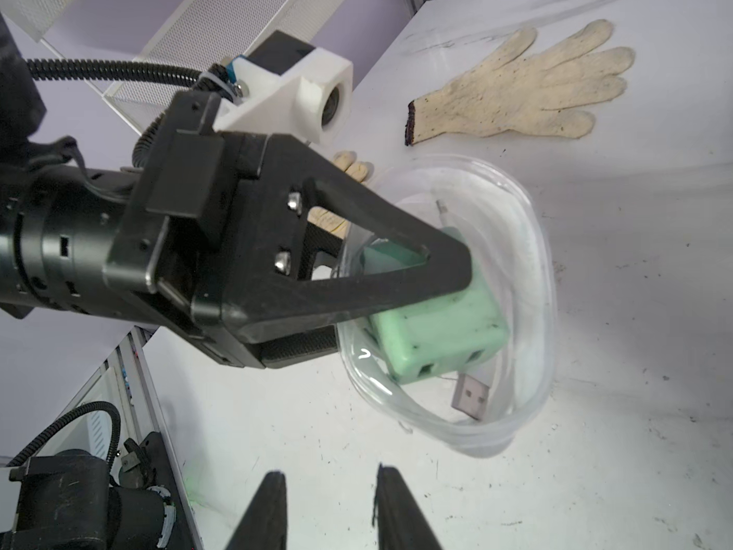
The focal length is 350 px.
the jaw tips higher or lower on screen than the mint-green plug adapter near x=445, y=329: lower
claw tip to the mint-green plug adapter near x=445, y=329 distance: 6 centimeters
